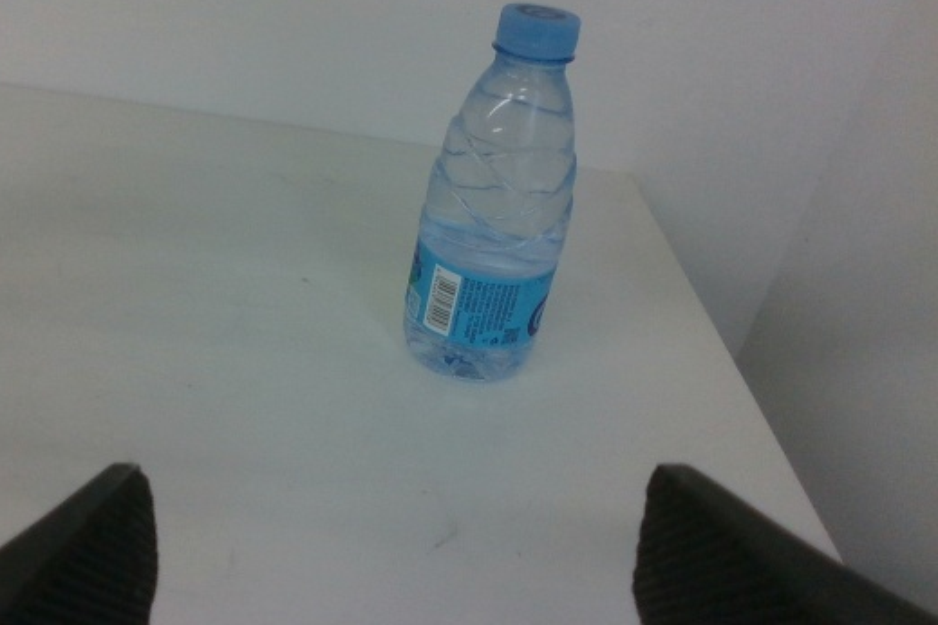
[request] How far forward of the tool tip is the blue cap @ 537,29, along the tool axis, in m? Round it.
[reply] 0.22 m.
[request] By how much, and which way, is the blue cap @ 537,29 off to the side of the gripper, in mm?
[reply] 59 mm to the right.
